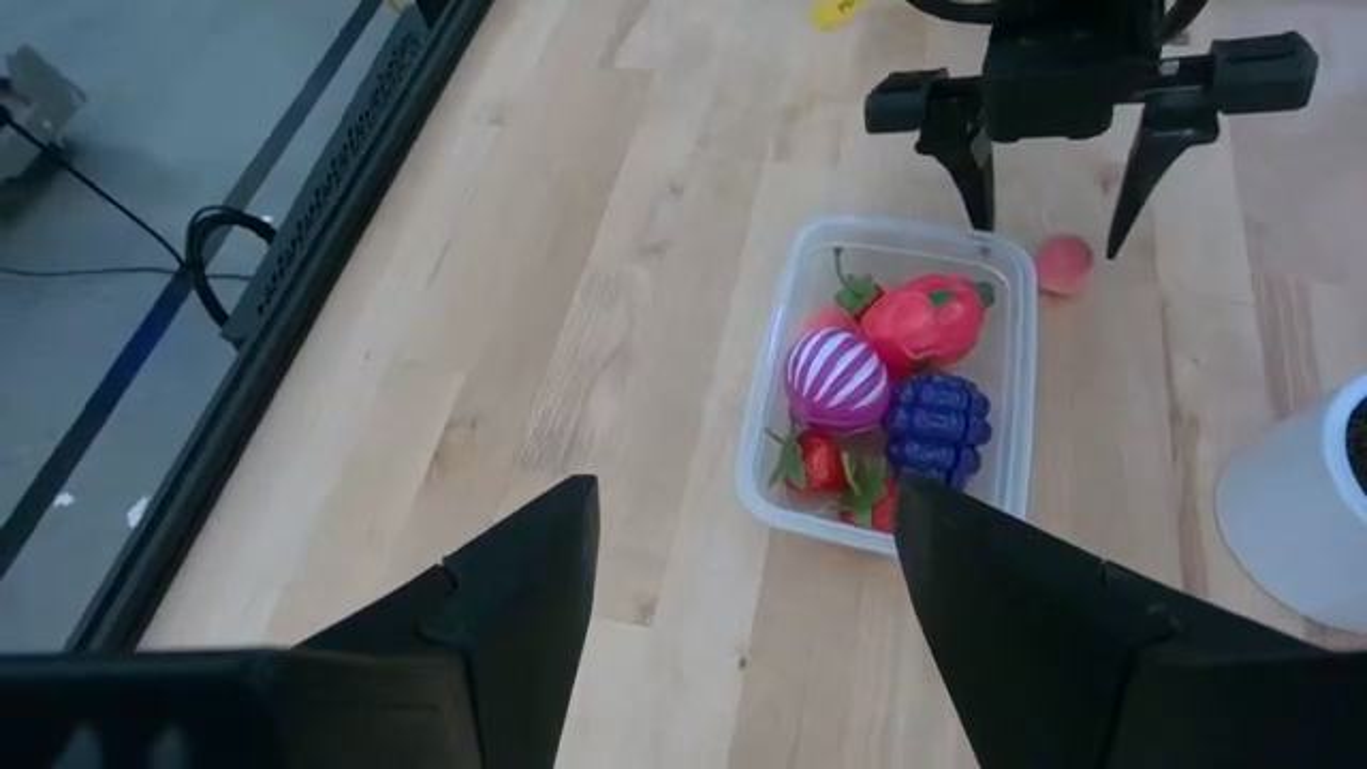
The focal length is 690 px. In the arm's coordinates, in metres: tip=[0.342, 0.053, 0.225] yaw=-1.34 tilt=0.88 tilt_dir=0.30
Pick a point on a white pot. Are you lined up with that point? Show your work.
White pot: pixel (1303, 505)
Where the gripper would land if lowered straight down: (758, 695)
Offset right in the image ≈ 0.220 m
Offset up in the image ≈ 0.059 m
Image right, in the arm's axes = (cos(yaw), sin(yaw)) = (cos(-1.34), sin(-1.34)) = (0.229, -0.973)
Image up, in the arm's axes = (-sin(yaw), cos(yaw)) = (0.973, 0.229)
Move = offset right * image right + offset up * image up = 0.220 * (0.229, -0.973) + 0.059 * (0.973, 0.229) = (0.108, -0.201) m
New position = tip + move = (0.342, 0.053) + (0.108, -0.201) = (0.450, -0.148) m
Length of the move = sqrt(0.108^2 + (-0.201)^2) = 0.228 m
Lined up (within 0.02 m)? 0.228 >= 0.02, so no
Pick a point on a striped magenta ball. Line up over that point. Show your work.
Striped magenta ball: pixel (838, 379)
Where the gripper would land if lowered straight down: (758, 695)
Offset right in the image ≈ 0.045 m
Offset up in the image ≈ 0.128 m
Image right, in the arm's axes = (cos(yaw), sin(yaw)) = (cos(-1.34), sin(-1.34)) = (0.229, -0.973)
Image up, in the arm's axes = (-sin(yaw), cos(yaw)) = (0.973, 0.229)
Move = offset right * image right + offset up * image up = 0.045 * (0.229, -0.973) + 0.128 * (0.973, 0.229) = (0.135, -0.014) m
New position = tip + move = (0.342, 0.053) + (0.135, -0.014) = (0.477, 0.039) m
Length of the move = sqrt(0.135^2 + (-0.014)^2) = 0.136 m
Lined up to begin with (within 0.02 m)? 0.136 >= 0.02, so no
